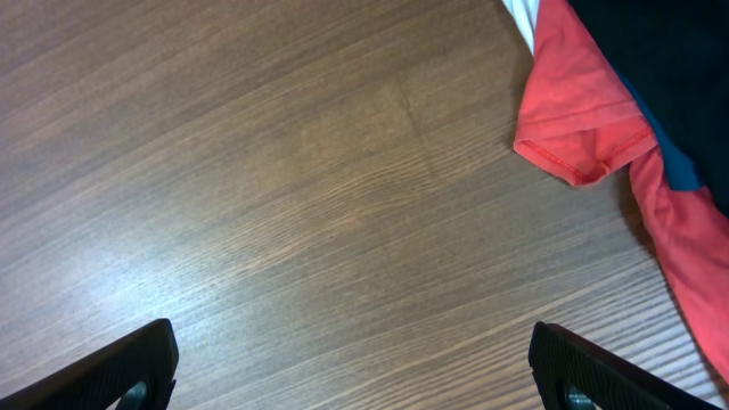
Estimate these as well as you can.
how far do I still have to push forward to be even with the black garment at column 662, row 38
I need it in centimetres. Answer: About 23.1 centimetres, forward only.
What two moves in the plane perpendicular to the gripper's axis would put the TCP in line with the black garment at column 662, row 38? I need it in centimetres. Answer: The gripper should go 22.4 centimetres right and 7.0 centimetres up.
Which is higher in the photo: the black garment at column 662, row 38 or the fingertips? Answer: In the photo, the black garment at column 662, row 38 appears higher than the fingertips.
